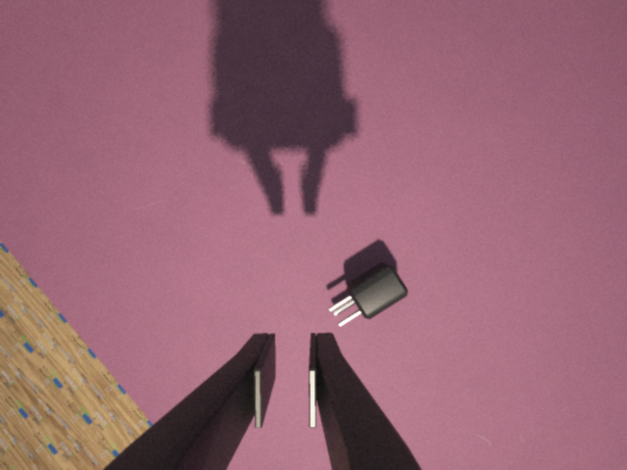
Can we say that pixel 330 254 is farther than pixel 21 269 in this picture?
No

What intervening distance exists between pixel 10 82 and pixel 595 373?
1.731ft

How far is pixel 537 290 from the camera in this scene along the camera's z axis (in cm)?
26.9

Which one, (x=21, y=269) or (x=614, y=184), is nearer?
(x=614, y=184)

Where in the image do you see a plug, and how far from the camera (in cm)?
(372, 292), 23.5 cm

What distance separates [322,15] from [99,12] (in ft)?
0.607

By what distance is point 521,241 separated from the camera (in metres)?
0.269

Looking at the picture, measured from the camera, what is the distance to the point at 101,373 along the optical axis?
1191 millimetres

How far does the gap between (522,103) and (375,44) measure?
12.6 centimetres

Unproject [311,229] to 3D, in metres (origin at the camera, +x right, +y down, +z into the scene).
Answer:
(-0.002, -0.004, 0.275)

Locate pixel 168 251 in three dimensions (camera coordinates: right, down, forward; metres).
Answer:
(-0.118, 0.013, 0.278)

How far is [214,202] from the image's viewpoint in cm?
27.8

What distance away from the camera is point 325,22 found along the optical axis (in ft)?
0.907

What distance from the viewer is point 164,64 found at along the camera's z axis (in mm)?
280

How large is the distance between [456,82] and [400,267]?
0.154 m

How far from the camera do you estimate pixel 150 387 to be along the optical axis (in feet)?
0.910

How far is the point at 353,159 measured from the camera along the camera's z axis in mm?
274
